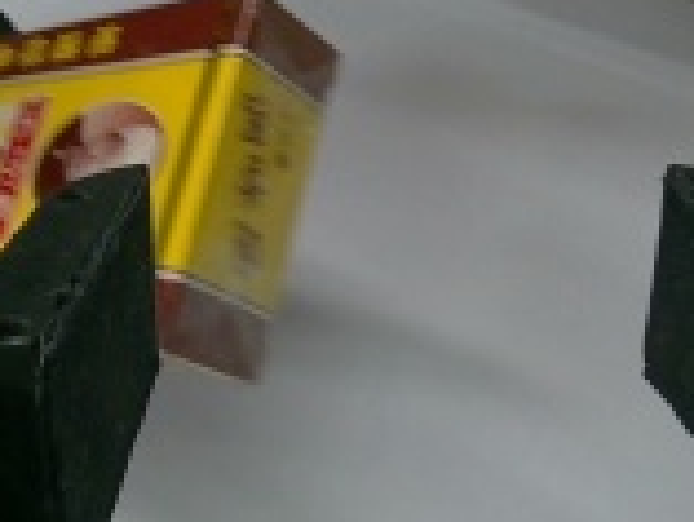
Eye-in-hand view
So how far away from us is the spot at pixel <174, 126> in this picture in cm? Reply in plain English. 15.7 cm or so.
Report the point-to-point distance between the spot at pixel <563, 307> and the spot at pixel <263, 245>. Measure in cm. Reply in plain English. My estimate is 6.9 cm.
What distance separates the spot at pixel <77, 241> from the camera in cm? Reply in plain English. Estimated at 8.2 cm.
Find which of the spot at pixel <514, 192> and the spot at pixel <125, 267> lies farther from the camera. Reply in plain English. That would be the spot at pixel <514, 192>.
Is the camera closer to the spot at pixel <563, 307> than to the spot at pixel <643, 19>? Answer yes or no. Yes.
